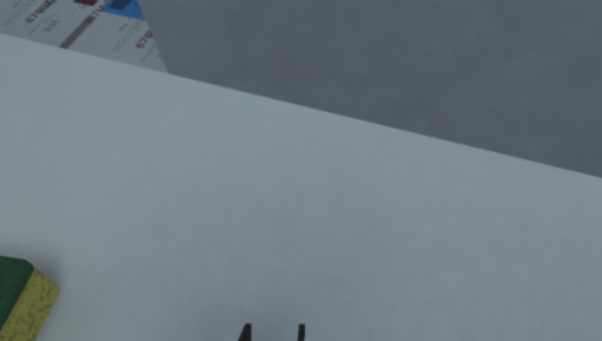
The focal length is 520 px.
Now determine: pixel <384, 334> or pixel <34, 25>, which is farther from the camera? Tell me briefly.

Probably pixel <34, 25>.

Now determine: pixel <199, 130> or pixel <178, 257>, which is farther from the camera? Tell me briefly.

Probably pixel <199, 130>.

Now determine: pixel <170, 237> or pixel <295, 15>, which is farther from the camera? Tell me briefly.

Probably pixel <295, 15>.

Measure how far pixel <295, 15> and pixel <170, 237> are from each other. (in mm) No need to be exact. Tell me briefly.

The distance is about 542 mm.

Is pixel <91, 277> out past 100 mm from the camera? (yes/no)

Yes

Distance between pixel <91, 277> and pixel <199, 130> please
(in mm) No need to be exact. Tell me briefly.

I'd say 95 mm.

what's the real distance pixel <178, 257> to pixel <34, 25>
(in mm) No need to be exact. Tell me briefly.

About 1362 mm, straight-line.

